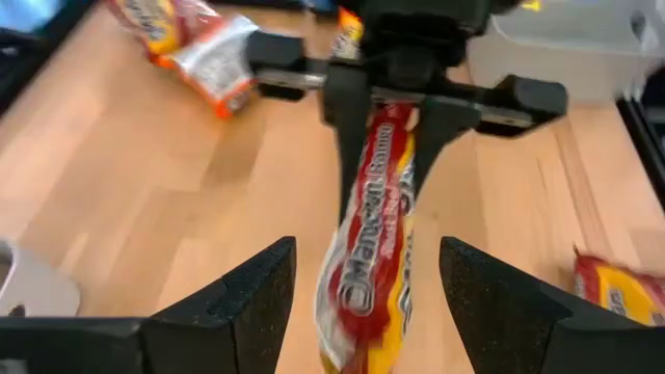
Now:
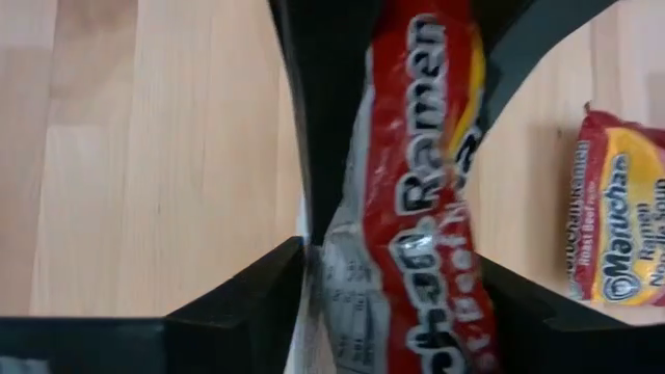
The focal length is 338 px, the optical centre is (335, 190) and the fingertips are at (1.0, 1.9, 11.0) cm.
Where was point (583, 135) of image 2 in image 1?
[577, 271]
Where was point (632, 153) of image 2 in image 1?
[625, 290]
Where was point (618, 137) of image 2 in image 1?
[609, 276]
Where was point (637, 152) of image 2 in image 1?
[629, 289]
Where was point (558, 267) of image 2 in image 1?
out of view
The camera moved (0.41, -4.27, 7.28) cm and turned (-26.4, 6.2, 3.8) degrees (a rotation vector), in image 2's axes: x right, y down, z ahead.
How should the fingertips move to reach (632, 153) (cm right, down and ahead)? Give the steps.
Same point in image 1: (625, 290)
Lens distortion: small
Corrected for the turn = (625, 290) rotated by (26.4, -6.2, -3.8) degrees = (564, 113)
Shift in x = 564 - 632 = -68 px
Pixels from centre = 564 - 335 = 229 px
Depth = (focal length × move right - pixels from centre × move ahead) / shift = (338 × 0.41 - 229 × 7.28) / (-68) = (138.58 - 1667.12) / (-68) = -1528.54 / (-68) = 22.5 cm
Right of the camera ≈ 20.1 cm
Down from the camera ≈ -2.5 cm
From the fingertips = (right, down, depth) - fingertips = (20.1, -2.5, 22.5) - (1.0, 1.9, 11.0) = (19.1, -4.4, 11.5) cm
Would closing now pinch that exact spot? no
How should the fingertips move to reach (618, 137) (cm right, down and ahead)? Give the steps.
Same point in image 1: (609, 276)
Lens distortion: small
Corrected for the turn = (609, 276) rotated by (26.4, -6.2, -3.8) degrees = (553, 101)
Shift in x = 553 - 618 = -65 px
Pixels from centre = 553 - 335 = 218 px
Depth = (focal length × move right - pixels from centre × move ahead) / shift = (338 × 0.41 - 218 × 7.28) / (-65) = (138.58 - 1587.04) / (-65) = -1448.46 / (-65) = 22.3 cm
Right of the camera ≈ 19.0 cm
Down from the camera ≈ -3.5 cm
From the fingertips = (right, down, depth) - fingertips = (19.0, -3.5, 22.3) - (1.0, 1.9, 11.0) = (18.0, -5.4, 11.3) cm
Would closing now pinch that exact spot? no
